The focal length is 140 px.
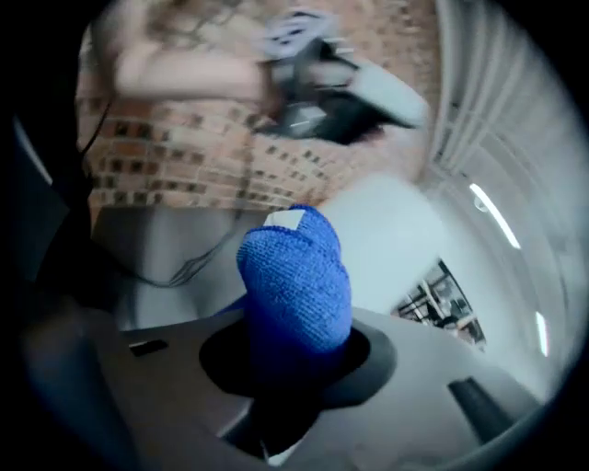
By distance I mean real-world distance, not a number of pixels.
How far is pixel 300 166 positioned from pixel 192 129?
0.517 meters

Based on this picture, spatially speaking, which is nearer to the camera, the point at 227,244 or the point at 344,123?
the point at 344,123

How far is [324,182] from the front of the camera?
0.904m

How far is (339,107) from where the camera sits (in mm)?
121

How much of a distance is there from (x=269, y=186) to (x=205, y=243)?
1.455 feet

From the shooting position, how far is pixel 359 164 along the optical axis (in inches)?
36.39

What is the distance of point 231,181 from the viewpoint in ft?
1.838

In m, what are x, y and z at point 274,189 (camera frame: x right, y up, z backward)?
(-0.111, 0.241, -0.736)

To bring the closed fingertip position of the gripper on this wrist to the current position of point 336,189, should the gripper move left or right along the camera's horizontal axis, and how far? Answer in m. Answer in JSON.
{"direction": "right", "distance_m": 0.336}

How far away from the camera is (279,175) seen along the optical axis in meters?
0.672

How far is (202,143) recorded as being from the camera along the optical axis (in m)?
0.376

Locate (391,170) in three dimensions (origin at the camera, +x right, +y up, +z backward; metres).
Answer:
(1.086, 0.713, -1.298)

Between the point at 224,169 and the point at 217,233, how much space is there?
27.2cm

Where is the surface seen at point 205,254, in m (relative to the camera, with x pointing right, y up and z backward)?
(-0.253, -0.058, -0.352)

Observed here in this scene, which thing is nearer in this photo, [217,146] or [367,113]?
[367,113]

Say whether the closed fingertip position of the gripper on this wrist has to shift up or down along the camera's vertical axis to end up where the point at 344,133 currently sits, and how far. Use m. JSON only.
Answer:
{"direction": "up", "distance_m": 0.182}

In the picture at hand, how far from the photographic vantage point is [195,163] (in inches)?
16.28

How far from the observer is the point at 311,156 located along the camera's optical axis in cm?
67.5

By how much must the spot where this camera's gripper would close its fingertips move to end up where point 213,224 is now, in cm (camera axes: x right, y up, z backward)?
(-27.0, 8.4, -32.9)

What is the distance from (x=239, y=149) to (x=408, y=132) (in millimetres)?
1419

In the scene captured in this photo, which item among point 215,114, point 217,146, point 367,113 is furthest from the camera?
point 217,146

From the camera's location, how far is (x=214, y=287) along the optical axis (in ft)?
1.013

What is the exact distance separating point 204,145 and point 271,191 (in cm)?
40.4

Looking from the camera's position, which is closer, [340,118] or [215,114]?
[340,118]

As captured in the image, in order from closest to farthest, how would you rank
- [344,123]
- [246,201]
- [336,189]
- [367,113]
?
[367,113] → [344,123] → [246,201] → [336,189]

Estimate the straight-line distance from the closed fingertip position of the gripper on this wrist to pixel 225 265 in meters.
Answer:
0.325
